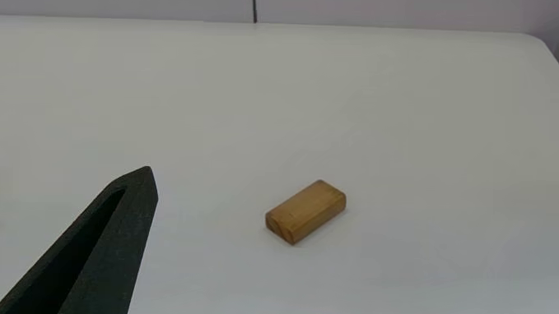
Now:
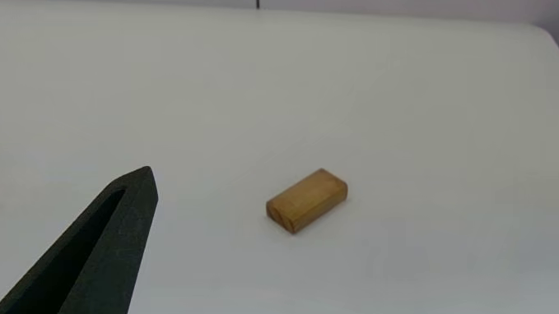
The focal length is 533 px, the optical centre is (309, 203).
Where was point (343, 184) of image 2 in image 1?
[342, 195]
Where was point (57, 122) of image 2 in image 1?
[56, 137]
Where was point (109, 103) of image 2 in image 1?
[108, 117]
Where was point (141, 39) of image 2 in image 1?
[139, 53]
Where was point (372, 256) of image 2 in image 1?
[371, 265]
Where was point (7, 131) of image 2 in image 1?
[7, 147]
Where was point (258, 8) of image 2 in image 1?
[254, 22]
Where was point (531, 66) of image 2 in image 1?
[527, 74]
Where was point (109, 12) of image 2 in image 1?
[108, 28]
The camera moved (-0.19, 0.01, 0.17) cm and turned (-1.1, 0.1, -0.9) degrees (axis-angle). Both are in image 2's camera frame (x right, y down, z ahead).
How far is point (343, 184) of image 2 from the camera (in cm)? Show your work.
In image 1: (342, 195)
Lens distortion: small
With the camera's turn undone = (342, 195) rotated by (1.1, -0.1, 0.9) degrees = (341, 185)
Disparity in x = 341 − 343 = -2 px, too small to triangulate
Depth ≈ 39.7 cm
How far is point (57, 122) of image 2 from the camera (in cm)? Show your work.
In image 1: (56, 137)
Lens distortion: small
With the camera's turn undone = (56, 137) rotated by (1.1, -0.1, 0.9) degrees = (55, 123)
Disparity in x = 55 − 57 = -2 px, too small to triangulate
Depth ≈ 47.8 cm
